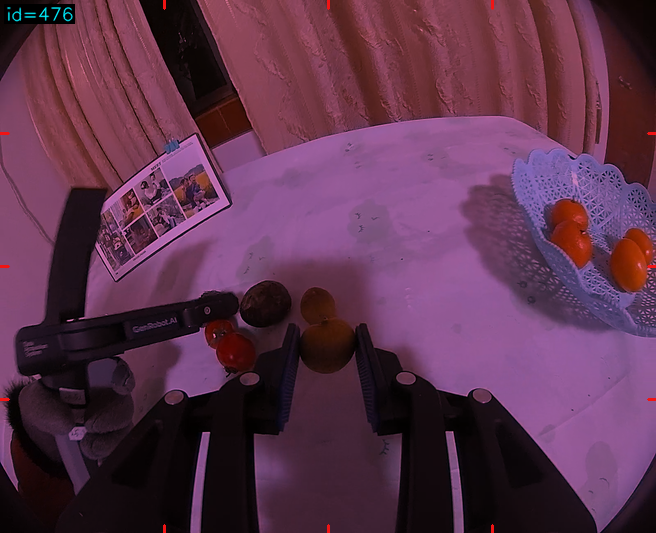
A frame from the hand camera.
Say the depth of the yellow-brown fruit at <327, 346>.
0.110 m
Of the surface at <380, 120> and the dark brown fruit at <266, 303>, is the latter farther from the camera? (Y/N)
N
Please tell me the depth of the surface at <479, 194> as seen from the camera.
0.225 m
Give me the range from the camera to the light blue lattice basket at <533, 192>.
0.163 m
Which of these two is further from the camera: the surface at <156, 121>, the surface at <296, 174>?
The surface at <156, 121>
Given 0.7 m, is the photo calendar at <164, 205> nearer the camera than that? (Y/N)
Y
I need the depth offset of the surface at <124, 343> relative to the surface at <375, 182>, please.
-0.202 m
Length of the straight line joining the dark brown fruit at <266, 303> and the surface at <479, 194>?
0.238 m
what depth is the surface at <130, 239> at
0.358 m
